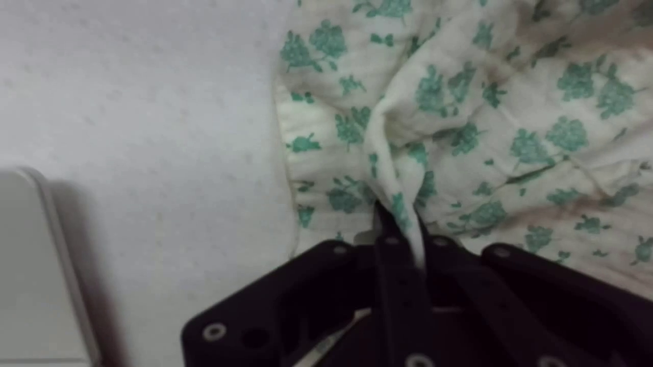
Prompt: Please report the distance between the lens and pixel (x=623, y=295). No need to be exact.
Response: The range from the camera to pixel (x=623, y=295) is 4in.

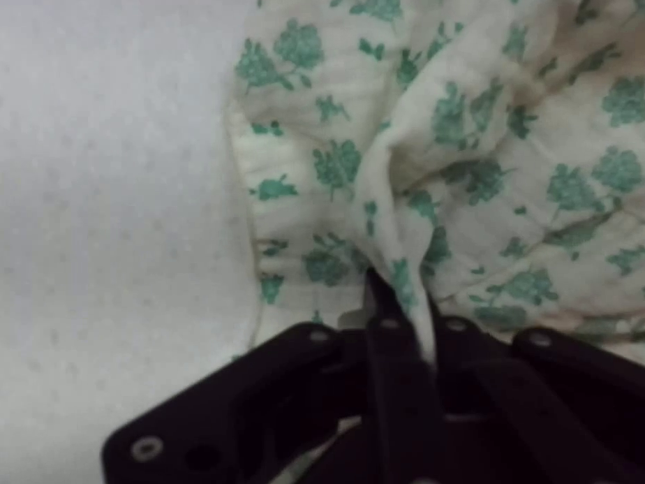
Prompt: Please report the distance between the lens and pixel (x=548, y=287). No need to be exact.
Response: The range from the camera to pixel (x=548, y=287) is 6in.

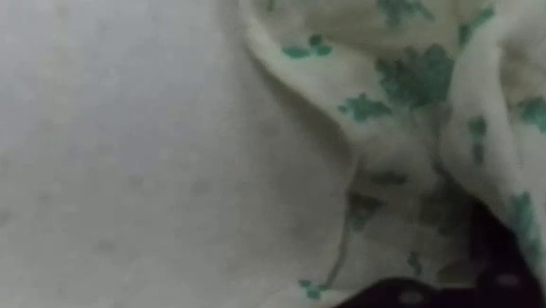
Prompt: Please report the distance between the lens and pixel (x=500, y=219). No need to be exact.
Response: The range from the camera to pixel (x=500, y=219) is 6in.

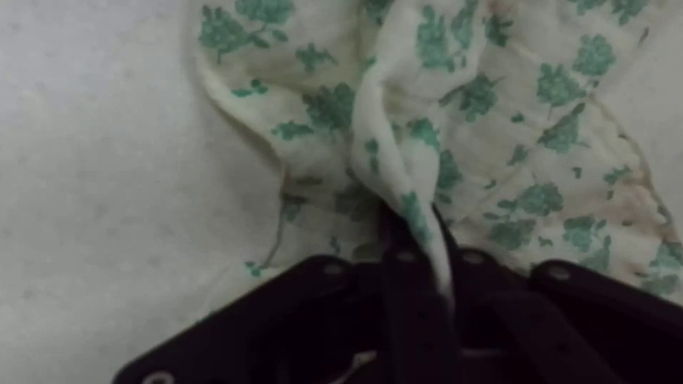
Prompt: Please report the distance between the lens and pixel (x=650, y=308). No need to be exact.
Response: The range from the camera to pixel (x=650, y=308) is 4in.

